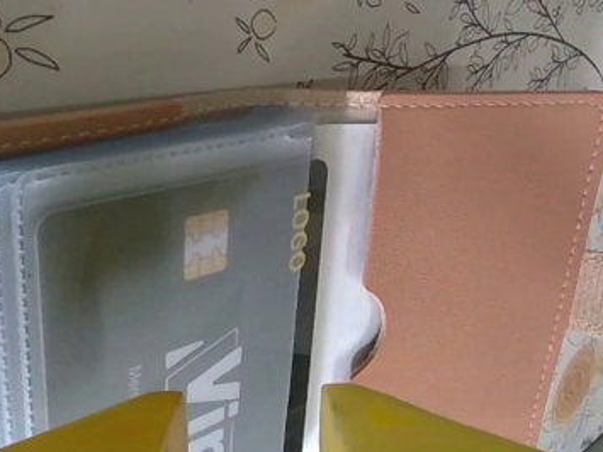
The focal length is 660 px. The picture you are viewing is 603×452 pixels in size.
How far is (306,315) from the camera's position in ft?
0.439

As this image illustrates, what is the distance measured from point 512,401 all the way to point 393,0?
10.7 centimetres

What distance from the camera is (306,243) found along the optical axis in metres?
0.127

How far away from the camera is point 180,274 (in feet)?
0.347

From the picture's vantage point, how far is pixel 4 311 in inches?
3.47

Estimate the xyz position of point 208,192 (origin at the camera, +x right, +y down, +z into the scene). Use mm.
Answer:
(-15, -5, 105)

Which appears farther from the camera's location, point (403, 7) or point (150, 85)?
point (403, 7)

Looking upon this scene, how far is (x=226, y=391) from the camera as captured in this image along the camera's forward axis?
12.2 cm

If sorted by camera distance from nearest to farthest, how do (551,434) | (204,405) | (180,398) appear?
(180,398), (204,405), (551,434)

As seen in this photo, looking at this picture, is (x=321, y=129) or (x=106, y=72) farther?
(x=321, y=129)

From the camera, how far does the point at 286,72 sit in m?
0.129

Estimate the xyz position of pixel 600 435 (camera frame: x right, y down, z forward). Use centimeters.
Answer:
(15.8, 11.1, 37.5)

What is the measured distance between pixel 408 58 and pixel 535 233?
0.172ft

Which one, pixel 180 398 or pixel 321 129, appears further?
pixel 321 129

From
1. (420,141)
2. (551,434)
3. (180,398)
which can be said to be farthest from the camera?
(551,434)

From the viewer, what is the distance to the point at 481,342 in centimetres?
17.0

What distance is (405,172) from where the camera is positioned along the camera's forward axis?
0.143 meters

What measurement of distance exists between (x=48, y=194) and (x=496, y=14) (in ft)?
0.438

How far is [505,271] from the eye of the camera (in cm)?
16.6

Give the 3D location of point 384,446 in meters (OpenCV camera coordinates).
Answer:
(0.009, 0.024, 0.075)

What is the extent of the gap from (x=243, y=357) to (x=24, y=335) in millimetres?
44

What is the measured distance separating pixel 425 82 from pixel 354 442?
107mm
